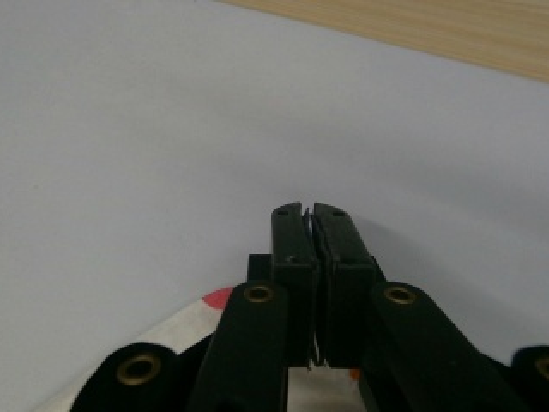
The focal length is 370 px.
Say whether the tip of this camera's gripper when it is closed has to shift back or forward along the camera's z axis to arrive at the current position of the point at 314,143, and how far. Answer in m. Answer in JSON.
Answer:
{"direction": "forward", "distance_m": 0.036}

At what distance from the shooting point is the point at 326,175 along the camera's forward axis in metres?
0.14

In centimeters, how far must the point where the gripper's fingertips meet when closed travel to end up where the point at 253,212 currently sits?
2.9

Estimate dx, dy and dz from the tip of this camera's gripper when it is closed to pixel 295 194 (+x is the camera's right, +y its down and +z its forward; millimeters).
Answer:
(1, -11, 26)

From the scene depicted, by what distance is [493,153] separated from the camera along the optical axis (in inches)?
5.43

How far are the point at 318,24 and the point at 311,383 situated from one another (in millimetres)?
197

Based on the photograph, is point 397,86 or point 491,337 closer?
point 491,337

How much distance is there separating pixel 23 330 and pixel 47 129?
9.1 centimetres

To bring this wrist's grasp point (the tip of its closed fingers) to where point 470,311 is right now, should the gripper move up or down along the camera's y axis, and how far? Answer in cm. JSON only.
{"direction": "down", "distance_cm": 2.5}

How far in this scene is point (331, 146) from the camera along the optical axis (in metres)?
0.15

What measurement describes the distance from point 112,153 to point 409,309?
0.14m

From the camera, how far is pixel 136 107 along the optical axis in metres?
0.17

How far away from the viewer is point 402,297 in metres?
0.07

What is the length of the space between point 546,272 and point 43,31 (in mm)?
260

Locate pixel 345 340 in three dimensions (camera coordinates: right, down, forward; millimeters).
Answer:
(14, 27, 75)

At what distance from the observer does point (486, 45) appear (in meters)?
0.19

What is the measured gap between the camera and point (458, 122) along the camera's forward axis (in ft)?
0.48

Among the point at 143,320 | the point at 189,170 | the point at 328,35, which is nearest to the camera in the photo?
the point at 143,320

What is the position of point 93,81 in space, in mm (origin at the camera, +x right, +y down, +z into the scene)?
(-89, -61, 181)

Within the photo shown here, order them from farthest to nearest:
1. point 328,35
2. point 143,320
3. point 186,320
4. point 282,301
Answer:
point 328,35, point 143,320, point 186,320, point 282,301

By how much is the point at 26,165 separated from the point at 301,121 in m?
0.12

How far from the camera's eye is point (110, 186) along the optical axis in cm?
15.0

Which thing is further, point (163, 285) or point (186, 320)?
point (163, 285)

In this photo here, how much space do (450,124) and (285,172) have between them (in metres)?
0.07

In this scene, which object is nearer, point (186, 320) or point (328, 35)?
point (186, 320)

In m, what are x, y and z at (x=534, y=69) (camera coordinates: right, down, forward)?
(0.128, -0.067, 0.184)

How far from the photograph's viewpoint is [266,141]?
15.2cm
